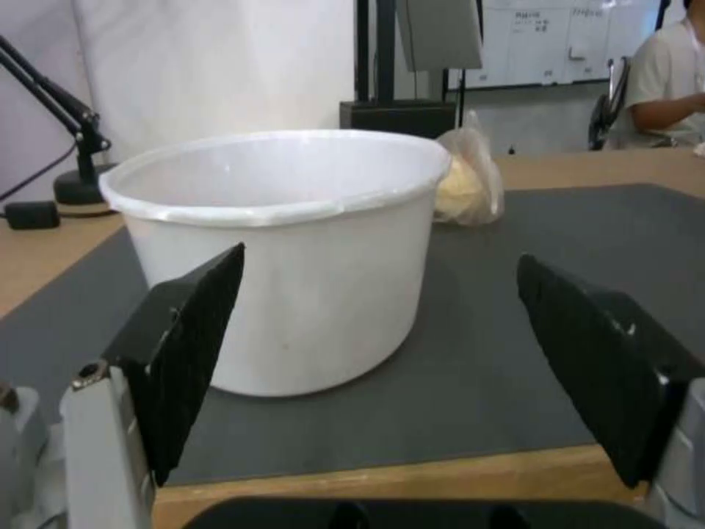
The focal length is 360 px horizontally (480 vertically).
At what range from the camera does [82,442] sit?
0.209 ft

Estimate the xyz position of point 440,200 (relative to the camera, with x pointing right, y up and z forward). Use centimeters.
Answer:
(10.3, 5.6, 41.1)

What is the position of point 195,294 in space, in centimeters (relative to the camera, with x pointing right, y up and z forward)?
(-4.3, -0.6, 9.7)

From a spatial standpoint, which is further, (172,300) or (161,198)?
(161,198)

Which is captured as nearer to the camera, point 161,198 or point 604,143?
point 161,198

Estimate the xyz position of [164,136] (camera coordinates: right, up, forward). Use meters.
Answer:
(-0.399, 0.206, 0.754)

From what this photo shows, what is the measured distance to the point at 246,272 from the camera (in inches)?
7.07

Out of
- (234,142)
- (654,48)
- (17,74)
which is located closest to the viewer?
(234,142)

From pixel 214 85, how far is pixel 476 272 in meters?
0.638

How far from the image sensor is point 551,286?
109 millimetres

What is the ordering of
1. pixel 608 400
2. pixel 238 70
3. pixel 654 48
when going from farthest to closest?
pixel 654 48, pixel 238 70, pixel 608 400

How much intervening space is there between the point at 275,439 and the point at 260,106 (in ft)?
2.184

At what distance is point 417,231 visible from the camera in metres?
0.216

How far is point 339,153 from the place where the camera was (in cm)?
35.3

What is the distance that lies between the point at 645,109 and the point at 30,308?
2311mm

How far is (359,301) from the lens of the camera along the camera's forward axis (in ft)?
0.669

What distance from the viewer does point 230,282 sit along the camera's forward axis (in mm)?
123

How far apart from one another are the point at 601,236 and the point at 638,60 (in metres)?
1.998

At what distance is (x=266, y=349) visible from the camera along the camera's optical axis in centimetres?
20.2

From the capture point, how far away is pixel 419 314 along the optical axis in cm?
28.1

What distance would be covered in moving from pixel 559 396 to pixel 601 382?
0.131m

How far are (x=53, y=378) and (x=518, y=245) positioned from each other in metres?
0.408

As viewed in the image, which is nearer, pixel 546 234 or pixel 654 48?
pixel 546 234
